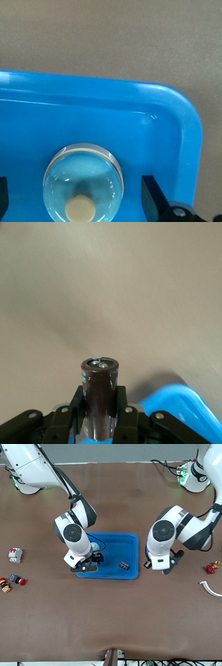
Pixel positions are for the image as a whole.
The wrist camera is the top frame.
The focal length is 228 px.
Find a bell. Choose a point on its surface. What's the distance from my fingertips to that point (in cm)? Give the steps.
Where the fingertips would meet: pixel (74, 179), depth: about 16.4 cm
Bell: pixel (83, 188), depth: about 15.3 cm
Forward = object depth - fingertip depth = 15.3 - 16.4 = -1.1 cm
Right of the fingertips: about 0.7 cm
Down from the fingertips: about 0.2 cm
Distance = sqrt(forward^2 + right^2 + down^2) = sqrt((-1.1)^2 + 0.7^2 + 0.2^2) = 1.3 cm
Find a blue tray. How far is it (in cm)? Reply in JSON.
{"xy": [76, 81], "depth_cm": 15.0}
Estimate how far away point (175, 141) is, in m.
0.157
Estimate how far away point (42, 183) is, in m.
0.191
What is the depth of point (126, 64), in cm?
17.9
